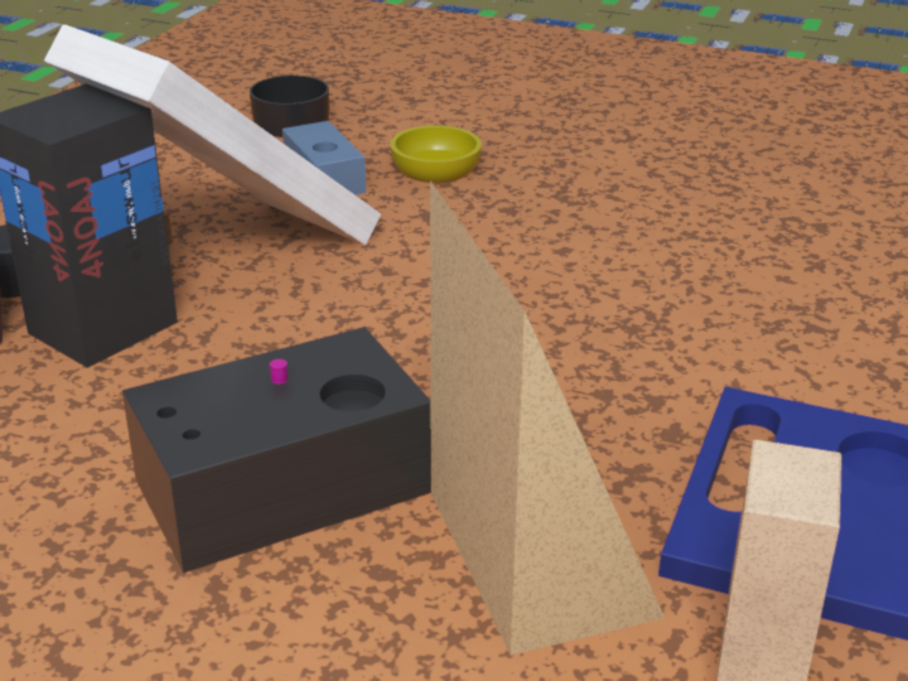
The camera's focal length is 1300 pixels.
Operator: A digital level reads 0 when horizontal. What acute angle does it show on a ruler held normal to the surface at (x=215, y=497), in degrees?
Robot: 0
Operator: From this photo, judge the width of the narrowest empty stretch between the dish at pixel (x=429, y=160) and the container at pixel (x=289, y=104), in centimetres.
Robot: 7
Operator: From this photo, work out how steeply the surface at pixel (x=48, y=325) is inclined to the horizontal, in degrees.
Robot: 90
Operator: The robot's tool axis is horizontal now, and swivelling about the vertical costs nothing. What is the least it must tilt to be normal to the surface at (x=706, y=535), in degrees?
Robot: 90
